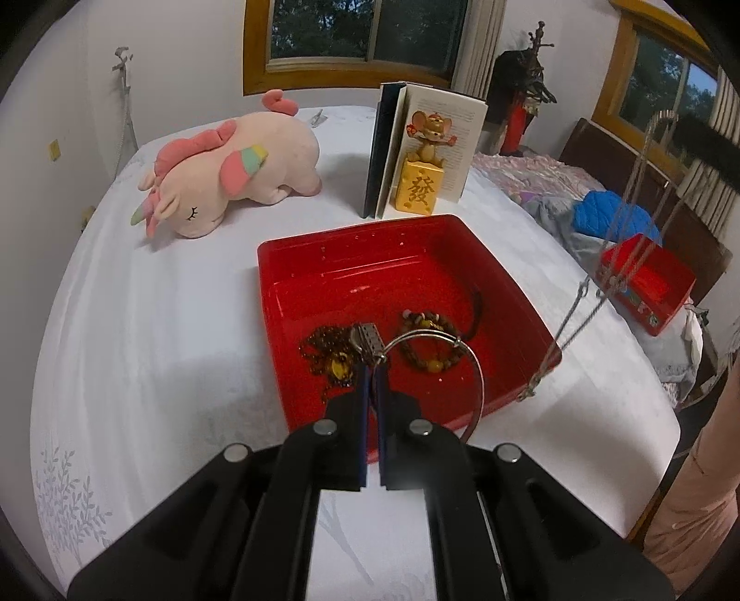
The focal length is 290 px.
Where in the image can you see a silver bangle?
(479, 370)

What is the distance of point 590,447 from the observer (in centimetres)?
22.7

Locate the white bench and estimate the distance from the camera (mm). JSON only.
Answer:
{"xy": [138, 323], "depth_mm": 272}

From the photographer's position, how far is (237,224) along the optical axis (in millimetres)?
402

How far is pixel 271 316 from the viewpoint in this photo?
0.884 ft

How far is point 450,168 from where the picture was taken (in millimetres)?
460

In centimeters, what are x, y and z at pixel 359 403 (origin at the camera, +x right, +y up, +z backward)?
(-0.4, -3.3, -9.2)

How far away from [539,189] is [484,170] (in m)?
0.383

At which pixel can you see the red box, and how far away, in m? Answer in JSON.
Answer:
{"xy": [323, 258], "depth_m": 0.331}

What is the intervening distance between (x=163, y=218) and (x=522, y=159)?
2.291 meters

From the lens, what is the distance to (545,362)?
235 millimetres

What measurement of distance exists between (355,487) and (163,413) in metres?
0.260

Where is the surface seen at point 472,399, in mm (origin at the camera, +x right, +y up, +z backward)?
(102, -96, -265)

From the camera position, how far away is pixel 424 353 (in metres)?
0.291

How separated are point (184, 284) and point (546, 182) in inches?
80.29

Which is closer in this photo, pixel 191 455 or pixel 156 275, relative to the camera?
pixel 191 455

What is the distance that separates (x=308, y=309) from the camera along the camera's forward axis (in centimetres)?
31.6

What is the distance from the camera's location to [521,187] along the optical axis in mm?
1403

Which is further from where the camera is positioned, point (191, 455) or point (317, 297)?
point (317, 297)
